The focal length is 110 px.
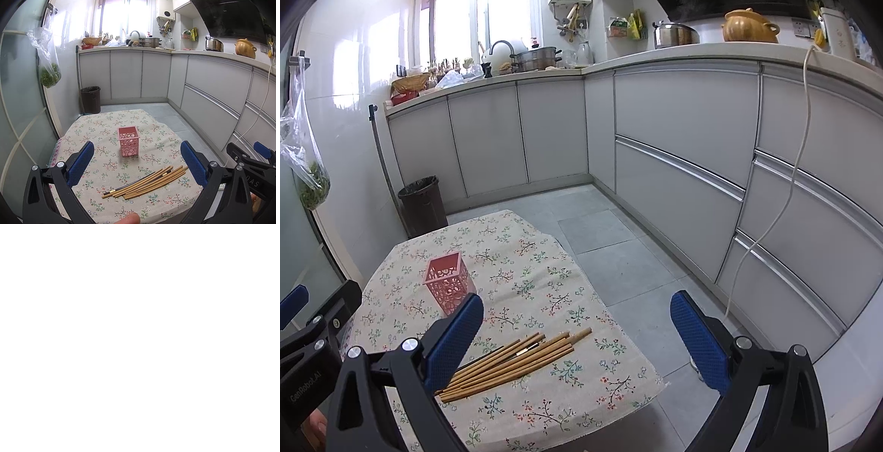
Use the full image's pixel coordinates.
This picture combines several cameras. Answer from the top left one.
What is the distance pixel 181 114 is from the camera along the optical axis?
1265 mm

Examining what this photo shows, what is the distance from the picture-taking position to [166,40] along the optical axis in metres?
1.568

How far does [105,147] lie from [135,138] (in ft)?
0.578

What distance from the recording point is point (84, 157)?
0.086 m

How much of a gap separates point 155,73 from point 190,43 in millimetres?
926

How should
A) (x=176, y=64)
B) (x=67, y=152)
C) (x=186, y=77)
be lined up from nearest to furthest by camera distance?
(x=67, y=152), (x=186, y=77), (x=176, y=64)

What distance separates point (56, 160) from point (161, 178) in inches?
17.28

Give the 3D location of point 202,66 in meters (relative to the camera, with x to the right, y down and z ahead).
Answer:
(0.576, -0.416, 0.761)

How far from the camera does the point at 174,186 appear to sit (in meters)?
0.287

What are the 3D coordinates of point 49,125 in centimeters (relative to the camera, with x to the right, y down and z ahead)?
(-47.6, 7.1, 42.3)

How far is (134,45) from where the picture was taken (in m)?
1.403

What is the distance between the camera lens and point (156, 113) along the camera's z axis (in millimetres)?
1312

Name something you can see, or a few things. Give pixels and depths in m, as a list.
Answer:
- floral-clothed table [96,125]: 0.575 m
- dark bin [91,99]: 1.088 m
- pink perforated holder [128,140]: 0.372 m

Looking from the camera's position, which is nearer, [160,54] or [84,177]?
[84,177]

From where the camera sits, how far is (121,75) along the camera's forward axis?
128.2cm

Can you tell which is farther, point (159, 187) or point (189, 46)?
point (189, 46)

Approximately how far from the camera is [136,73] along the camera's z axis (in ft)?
4.284

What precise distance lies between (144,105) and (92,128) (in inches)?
39.96
